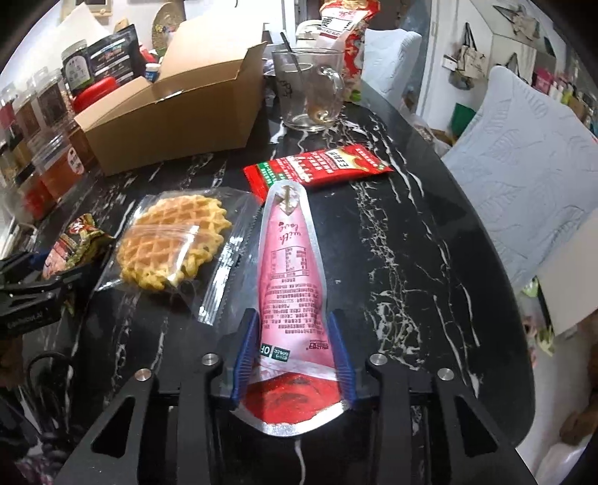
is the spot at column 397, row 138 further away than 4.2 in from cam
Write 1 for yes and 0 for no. 1
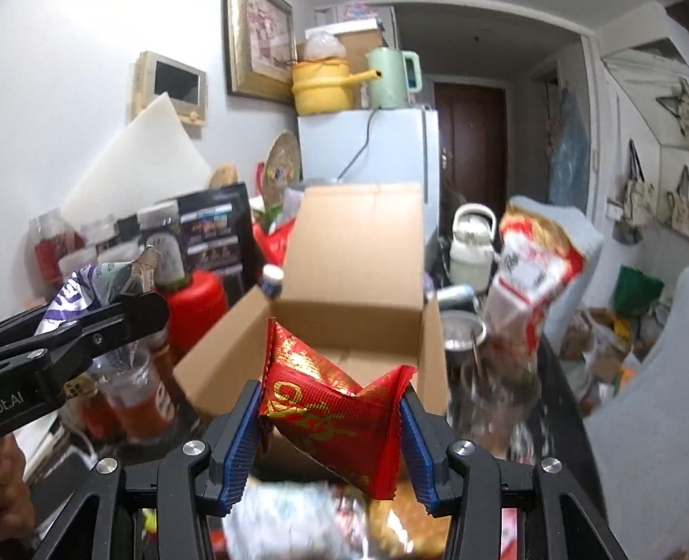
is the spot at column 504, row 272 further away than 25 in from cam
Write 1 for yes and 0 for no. 0
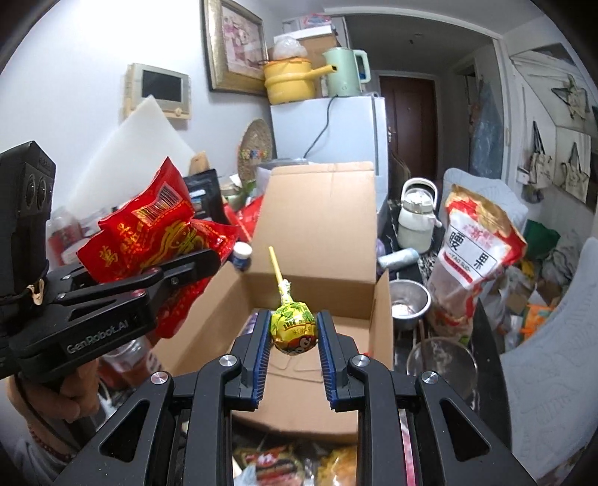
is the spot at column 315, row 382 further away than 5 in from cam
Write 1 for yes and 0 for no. 1
